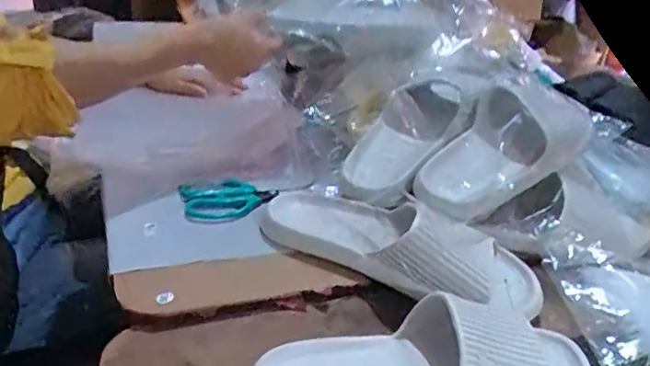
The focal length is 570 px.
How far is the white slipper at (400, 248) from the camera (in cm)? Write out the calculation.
Opposite edges: (274, 197), (542, 303)
Real size across the line of sight ≈ 29.4 cm
Apparent size = √((542 - 274)² + (303 - 197)²) = 288 px
Distance from the camera = focal length · real size / apparent size = 570 · 29.4 / 288 = 58.2 cm
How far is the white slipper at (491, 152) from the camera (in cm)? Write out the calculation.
Opposite edges: (557, 91), (452, 218)
Real size across the line of sight ≈ 18.6 cm
Apparent size = √((557 - 452)² + (218 - 91)²) = 165 px
Distance from the camera = focal length · real size / apparent size = 570 · 18.6 / 165 = 64.3 cm
